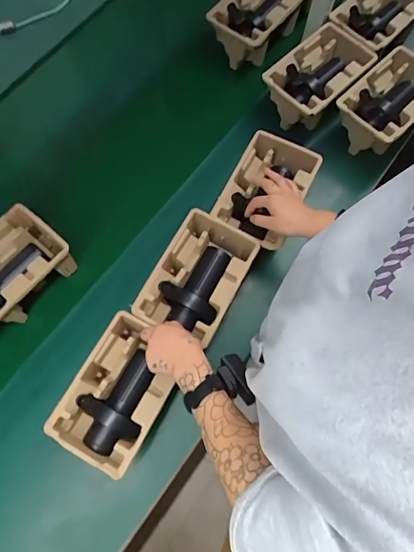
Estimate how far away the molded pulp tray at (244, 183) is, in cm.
73.6
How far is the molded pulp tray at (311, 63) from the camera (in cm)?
84.5
